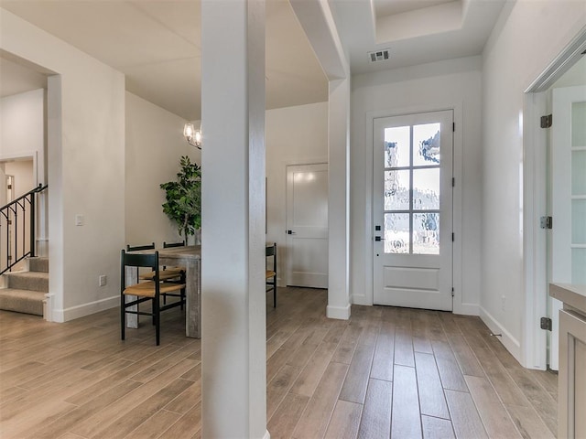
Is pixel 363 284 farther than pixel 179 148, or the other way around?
pixel 179 148

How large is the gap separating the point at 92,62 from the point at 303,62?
2.58 metres

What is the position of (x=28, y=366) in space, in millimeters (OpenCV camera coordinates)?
(-2026, 1127, 2209)

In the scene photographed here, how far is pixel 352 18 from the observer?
111 inches

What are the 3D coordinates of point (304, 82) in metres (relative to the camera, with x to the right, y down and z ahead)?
(0.16, -1.96, 4.12)

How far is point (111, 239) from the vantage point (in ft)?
12.5

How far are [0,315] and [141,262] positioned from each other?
7.81ft

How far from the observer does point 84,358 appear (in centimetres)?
235

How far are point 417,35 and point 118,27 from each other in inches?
122

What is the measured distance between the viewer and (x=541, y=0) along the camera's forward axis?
195 centimetres

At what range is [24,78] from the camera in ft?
12.8

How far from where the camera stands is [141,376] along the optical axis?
2.06m

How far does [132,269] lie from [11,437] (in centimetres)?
170

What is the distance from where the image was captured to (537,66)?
6.60 feet

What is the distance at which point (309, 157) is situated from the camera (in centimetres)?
491

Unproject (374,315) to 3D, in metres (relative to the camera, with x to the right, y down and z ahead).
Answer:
(0.95, 1.14, 3.39)

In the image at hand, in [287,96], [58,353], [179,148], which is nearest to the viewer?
[58,353]

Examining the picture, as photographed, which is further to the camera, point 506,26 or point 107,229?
point 107,229

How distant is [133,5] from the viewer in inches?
103

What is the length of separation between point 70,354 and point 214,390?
6.50 feet

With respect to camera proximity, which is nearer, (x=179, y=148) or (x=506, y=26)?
(x=506, y=26)

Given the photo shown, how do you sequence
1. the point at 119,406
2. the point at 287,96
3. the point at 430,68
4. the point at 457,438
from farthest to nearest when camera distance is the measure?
the point at 287,96, the point at 430,68, the point at 119,406, the point at 457,438

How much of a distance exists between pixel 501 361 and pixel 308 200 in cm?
336
